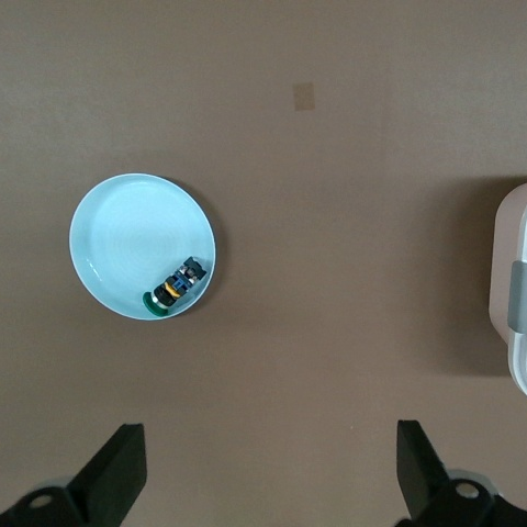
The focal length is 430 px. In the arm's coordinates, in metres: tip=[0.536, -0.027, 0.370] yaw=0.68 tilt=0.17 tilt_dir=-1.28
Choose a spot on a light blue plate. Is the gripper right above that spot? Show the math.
Light blue plate: at (137, 225)
Spot straight below the gripper: (311, 244)
Offset right in the image ≈ -0.219 m
Offset up in the image ≈ 0.028 m
Image right, in the arm's axes = (cos(yaw), sin(yaw)) = (cos(0.68), sin(0.68)) = (0.778, 0.629)
Image up, in the arm's axes = (-sin(yaw), cos(yaw)) = (-0.629, 0.778)
Move = offset right × image right + offset up × image up = -0.219 × (0.778, 0.629) + 0.028 × (-0.629, 0.778) = (-0.188, -0.116) m
New position = tip + move = (0.536, -0.027) + (-0.188, -0.116) = (0.348, -0.143) m
Distance to move = √((-0.188)² + (-0.116)²) = 0.221 m
Lined up (within 0.02 m)? 0.221 ≥ 0.02, so no
